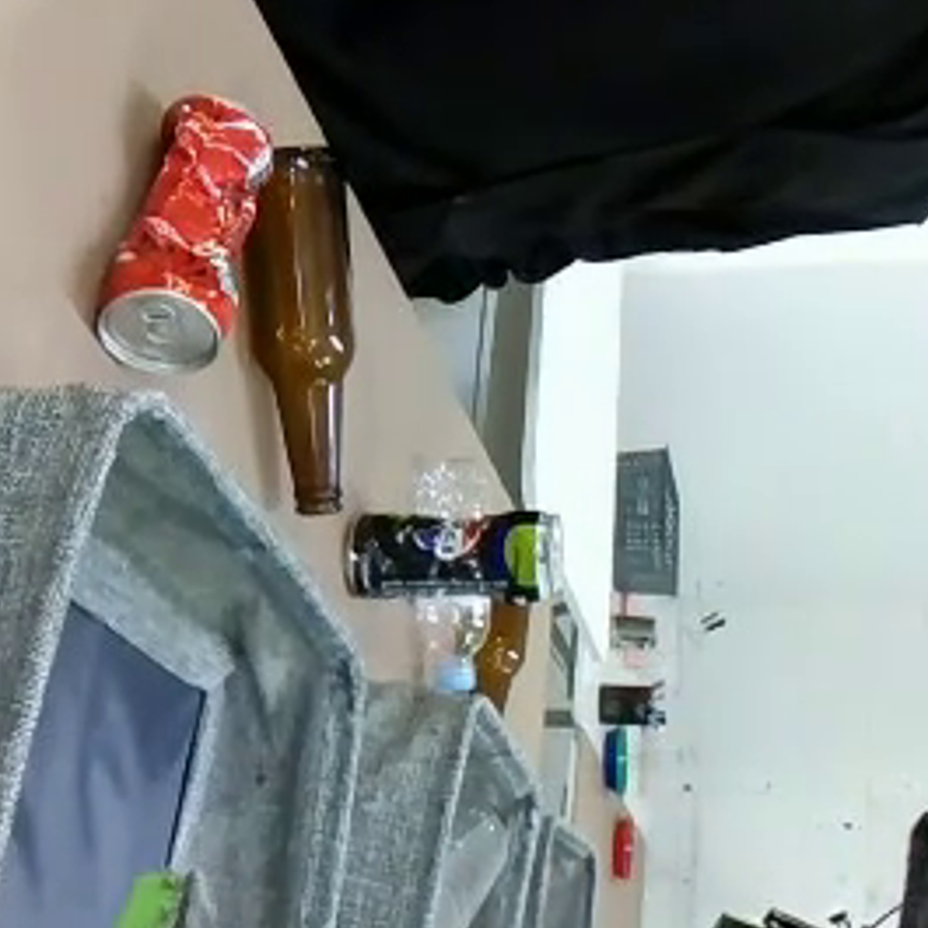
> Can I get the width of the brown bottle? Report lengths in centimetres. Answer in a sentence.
The width across the brown bottle works out to 5.4 centimeters.
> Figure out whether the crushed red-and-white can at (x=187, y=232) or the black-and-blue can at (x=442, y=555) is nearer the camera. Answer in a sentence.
Of the black-and-blue can at (x=442, y=555) and the crushed red-and-white can at (x=187, y=232), the lower depth value goes to the crushed red-and-white can.
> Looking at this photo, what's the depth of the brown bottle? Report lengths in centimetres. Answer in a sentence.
Looking through the camera, the brown bottle is about 64.2 centimeters away.
